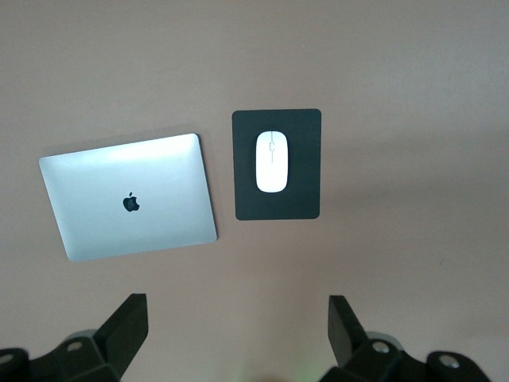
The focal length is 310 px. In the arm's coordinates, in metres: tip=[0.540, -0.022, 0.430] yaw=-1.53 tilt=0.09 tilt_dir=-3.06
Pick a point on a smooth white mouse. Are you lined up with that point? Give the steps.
Smooth white mouse: pixel (271, 142)
Spot straight below the gripper: (250, 186)
Offset right in the image ≈ 0.040 m
Offset up in the image ≈ 0.083 m
Image right, in the arm's axes = (cos(yaw), sin(yaw)) = (cos(-1.53), sin(-1.53)) = (0.041, -0.999)
Image up, in the arm's axes = (-sin(yaw), cos(yaw)) = (0.999, 0.041)
Move = offset right × image right + offset up × image up = 0.040 × (0.041, -0.999) + 0.083 × (0.999, 0.041) = (0.085, -0.037) m
New position = tip + move = (0.540, -0.022) + (0.085, -0.037) = (0.625, -0.059) m
Length of the move = √(0.085² + (-0.037)²) = 0.093 m
Lined up (within 0.02 m)? 0.093 ≥ 0.02, so no
